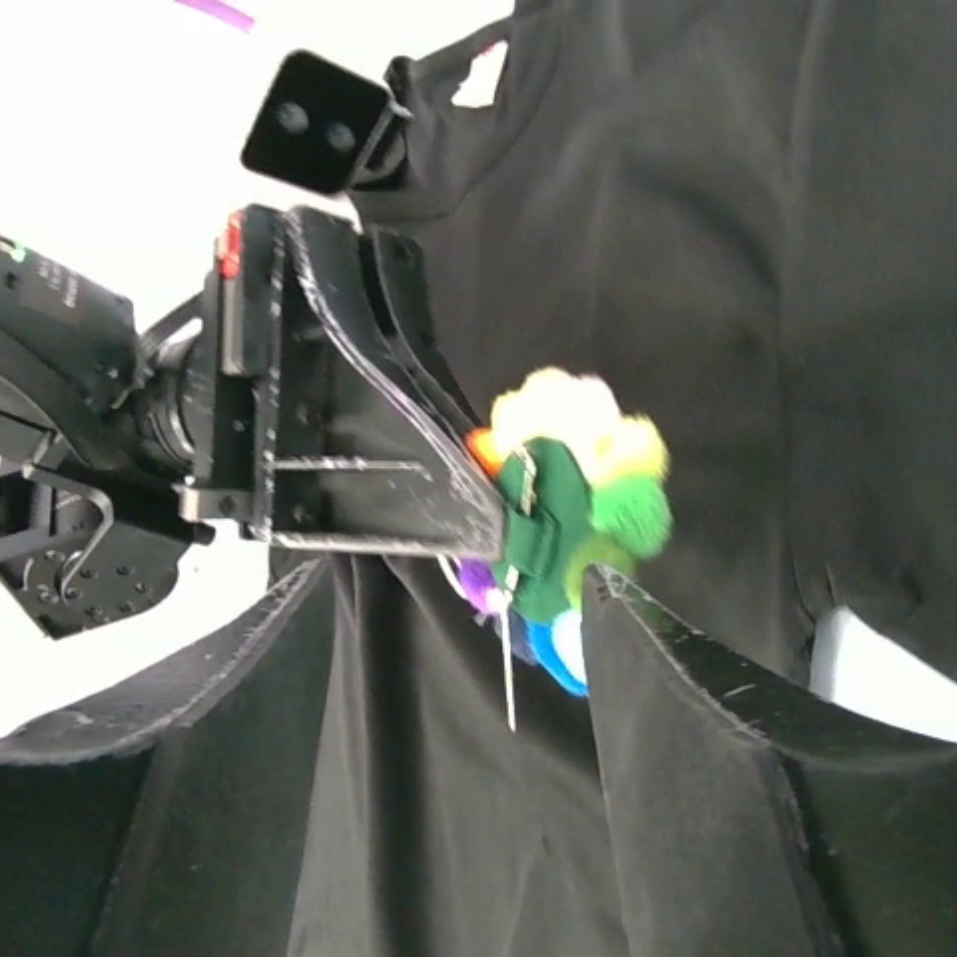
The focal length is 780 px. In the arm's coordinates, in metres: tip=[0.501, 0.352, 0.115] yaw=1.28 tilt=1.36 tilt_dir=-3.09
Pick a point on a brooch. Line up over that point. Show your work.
Brooch: pixel (585, 489)
Going straight down, the gripper lands at: (761, 598)
Gap right in the image ≈ 0.011 m, ignoring height (the point only appears left of the landing spot because of the viewpoint)
Gap up in the image ≈ 0.016 m
Image right, in the arm's axes = (cos(yaw), sin(yaw)) = (cos(1.28), sin(1.28)) = (0.287, 0.958)
Image up, in the arm's axes = (-sin(yaw), cos(yaw)) = (-0.958, 0.287)
Move = gap right · image right + gap up · image up = 0.011 · (0.287, 0.958) + 0.016 · (-0.958, 0.287) = (-0.012, 0.015) m
Target = tip + move = (0.501, 0.352) + (-0.012, 0.015) = (0.489, 0.367) m
Length of the move = √((-0.012)² + 0.015²) = 0.019 m
Lined up to begin with (within 0.02 m)? 0.019 < 0.02, so yes
